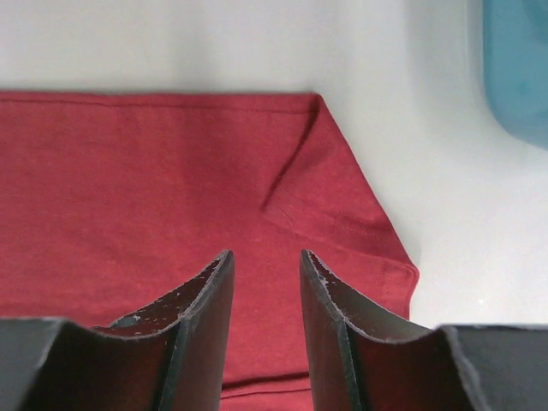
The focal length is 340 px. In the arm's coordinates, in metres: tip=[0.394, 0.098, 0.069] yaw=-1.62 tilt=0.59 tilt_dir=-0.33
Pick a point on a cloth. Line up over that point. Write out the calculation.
Cloth: at (126, 190)
Spot straight below the gripper: (250, 216)
Gap right in the image: about -0.067 m
Gap up in the image: about 0.019 m
Image right, in the arm's axes = (cos(yaw), sin(yaw)) = (cos(-1.62), sin(-1.62)) = (-0.049, -0.999)
Image up, in the arm's axes = (-sin(yaw), cos(yaw)) = (0.999, -0.049)
Move = gap right * image right + gap up * image up = -0.067 * (-0.049, -0.999) + 0.019 * (0.999, -0.049) = (0.022, 0.066) m
Target = tip + move = (0.394, 0.098) + (0.022, 0.066) = (0.416, 0.164) m
Length of the move = sqrt(0.022^2 + 0.066^2) = 0.070 m
Already lined up (within 0.02 m)? 0.070 >= 0.02, so no
